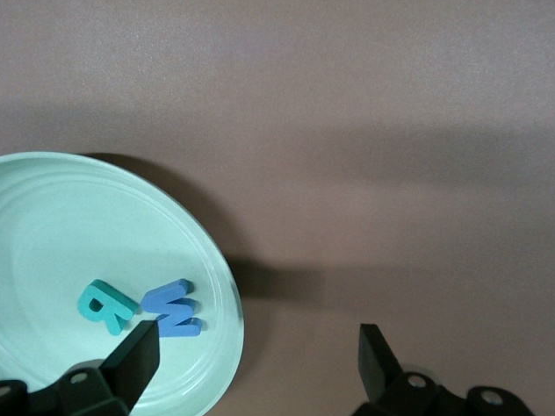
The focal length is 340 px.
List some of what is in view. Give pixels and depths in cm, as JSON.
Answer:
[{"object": "teal letter", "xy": [105, 304], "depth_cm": 21.4}, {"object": "mint plate", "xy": [50, 235], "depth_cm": 21.2}]

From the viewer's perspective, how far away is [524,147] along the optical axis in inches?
7.24

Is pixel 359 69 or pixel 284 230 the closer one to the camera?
pixel 359 69

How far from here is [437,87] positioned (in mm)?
178

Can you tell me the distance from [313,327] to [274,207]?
8.7cm

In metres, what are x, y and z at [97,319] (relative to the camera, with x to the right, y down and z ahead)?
(-0.116, 0.071, 0.217)

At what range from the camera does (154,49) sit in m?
0.181

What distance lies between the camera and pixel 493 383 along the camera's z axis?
0.751ft

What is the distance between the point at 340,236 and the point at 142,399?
18.3 centimetres

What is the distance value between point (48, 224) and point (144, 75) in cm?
11.0

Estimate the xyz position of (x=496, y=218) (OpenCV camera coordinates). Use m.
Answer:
(0.128, 0.006, 0.196)

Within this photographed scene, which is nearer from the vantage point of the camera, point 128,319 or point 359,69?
point 359,69

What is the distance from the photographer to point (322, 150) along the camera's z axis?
191 millimetres

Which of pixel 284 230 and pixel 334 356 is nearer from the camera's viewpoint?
pixel 284 230

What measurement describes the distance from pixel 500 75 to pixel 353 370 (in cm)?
20.1

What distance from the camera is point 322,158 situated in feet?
0.631

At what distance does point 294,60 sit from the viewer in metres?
0.179

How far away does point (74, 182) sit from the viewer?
199 millimetres
